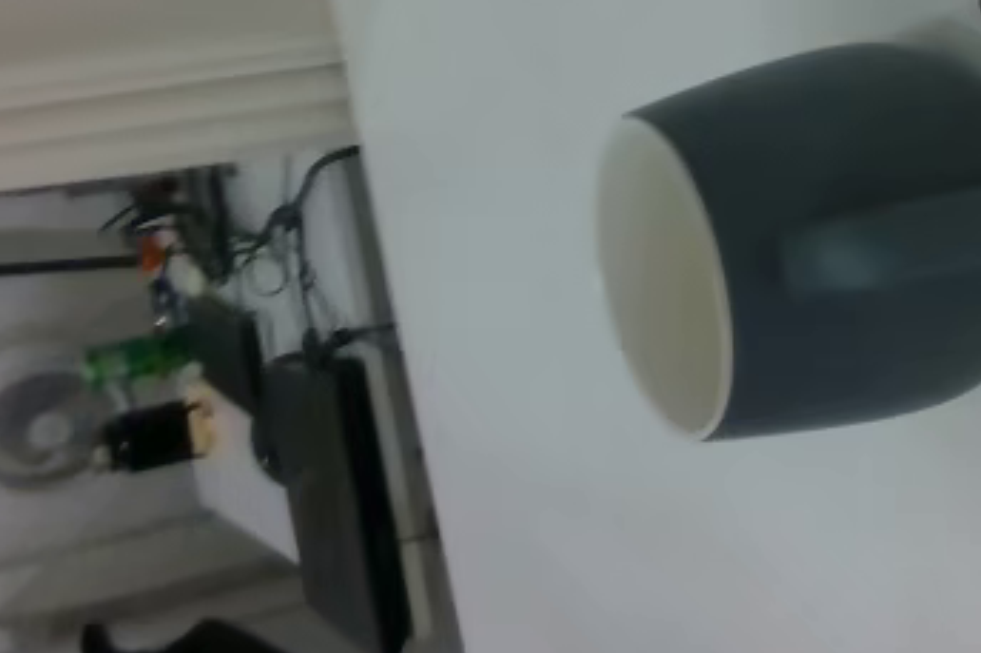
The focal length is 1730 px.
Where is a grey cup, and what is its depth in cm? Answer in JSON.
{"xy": [831, 223], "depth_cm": 36.6}
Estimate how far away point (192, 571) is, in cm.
283.1
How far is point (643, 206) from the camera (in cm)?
41.1
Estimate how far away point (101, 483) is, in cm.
277.8
